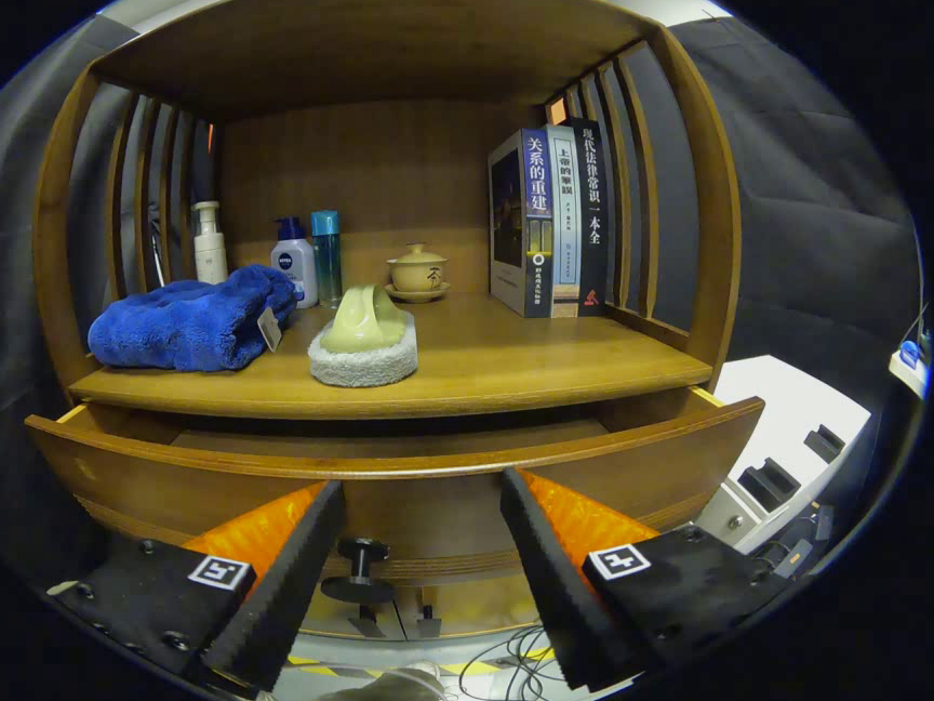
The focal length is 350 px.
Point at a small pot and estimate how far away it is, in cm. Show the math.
Position in the image: (418, 268)
Edge pixels: (389, 267), (443, 267)
Span in pixels = 443 - 389 = 54 px
True span ≈ 7.1 cm
Depth = focal length * true span / span in pixels = 350 * 7.1 / 54 = 46.0 cm
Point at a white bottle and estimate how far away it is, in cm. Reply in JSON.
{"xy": [293, 254], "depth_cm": 44.3}
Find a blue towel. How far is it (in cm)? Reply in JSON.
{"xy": [177, 328], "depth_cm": 22.5}
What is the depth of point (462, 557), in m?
0.14
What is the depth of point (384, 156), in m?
0.47
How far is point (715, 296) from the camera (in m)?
0.20
